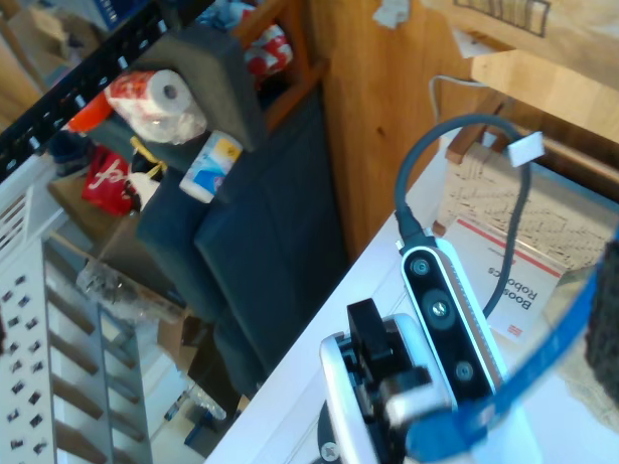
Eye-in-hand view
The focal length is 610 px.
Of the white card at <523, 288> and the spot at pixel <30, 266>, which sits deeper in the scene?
The spot at pixel <30, 266>
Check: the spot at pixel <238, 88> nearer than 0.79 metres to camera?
No
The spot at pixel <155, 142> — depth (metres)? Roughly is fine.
2.1 metres
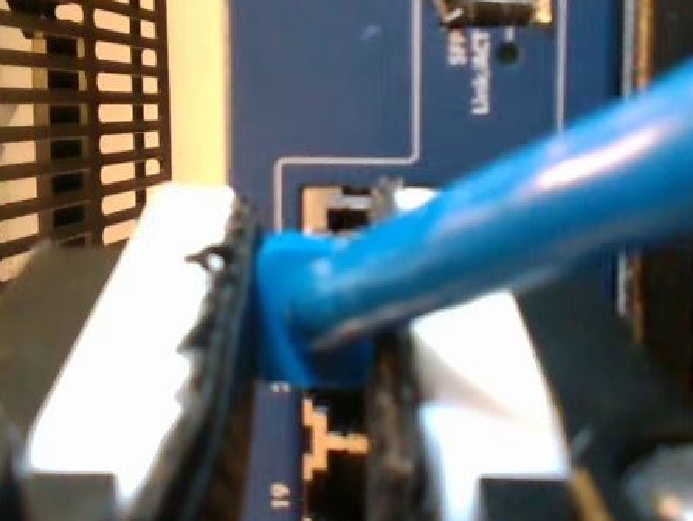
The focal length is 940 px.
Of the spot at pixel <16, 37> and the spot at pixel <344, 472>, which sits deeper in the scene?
The spot at pixel <16, 37>
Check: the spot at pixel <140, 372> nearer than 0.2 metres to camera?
Yes
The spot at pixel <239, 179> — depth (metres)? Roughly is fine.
0.1 metres
